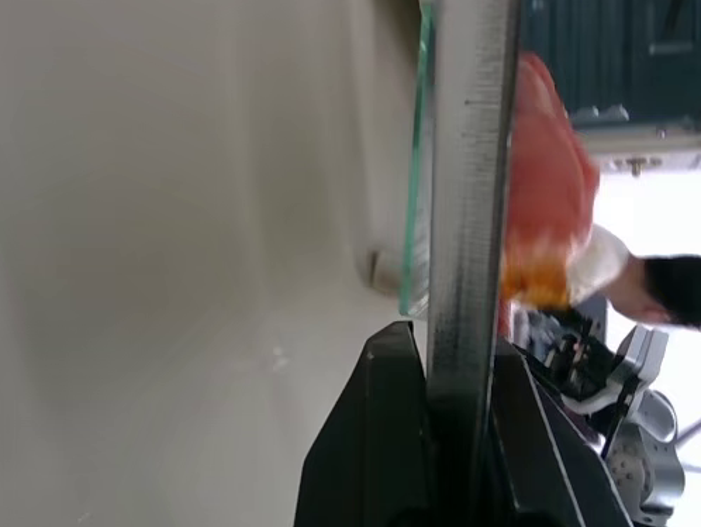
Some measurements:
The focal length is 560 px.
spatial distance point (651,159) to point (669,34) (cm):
9.1
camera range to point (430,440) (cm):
6.2
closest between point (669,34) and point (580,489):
point (580,489)
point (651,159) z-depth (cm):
42.6
